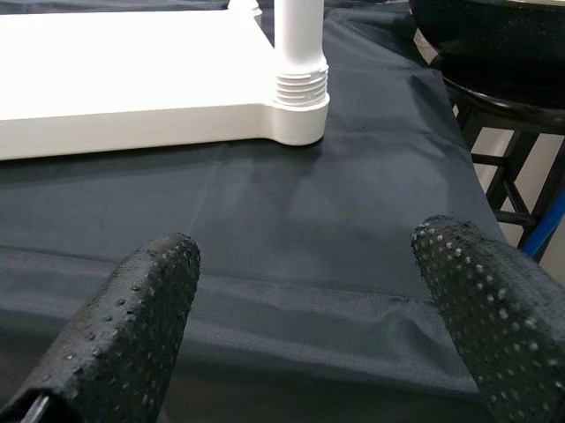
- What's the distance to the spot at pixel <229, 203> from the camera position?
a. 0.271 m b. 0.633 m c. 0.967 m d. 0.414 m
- a
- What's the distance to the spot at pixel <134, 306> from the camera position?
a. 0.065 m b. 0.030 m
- a
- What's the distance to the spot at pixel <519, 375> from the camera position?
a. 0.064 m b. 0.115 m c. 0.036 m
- a
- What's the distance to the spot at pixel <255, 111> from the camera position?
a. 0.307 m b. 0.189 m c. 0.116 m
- a
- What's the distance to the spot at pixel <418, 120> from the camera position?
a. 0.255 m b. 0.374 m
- b
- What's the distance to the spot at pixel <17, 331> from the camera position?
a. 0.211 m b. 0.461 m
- a
